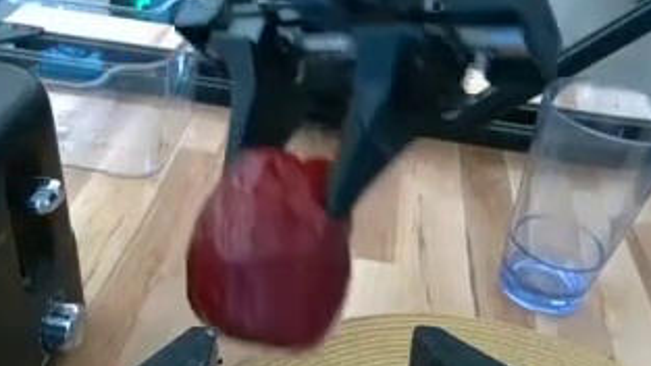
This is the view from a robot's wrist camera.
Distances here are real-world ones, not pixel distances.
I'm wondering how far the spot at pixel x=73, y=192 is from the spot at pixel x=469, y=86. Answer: 36.2cm.
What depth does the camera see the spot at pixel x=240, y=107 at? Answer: 31.4cm.
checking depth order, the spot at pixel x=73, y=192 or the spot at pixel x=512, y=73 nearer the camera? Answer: The spot at pixel x=512, y=73.
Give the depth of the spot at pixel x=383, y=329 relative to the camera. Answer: 45.0cm.
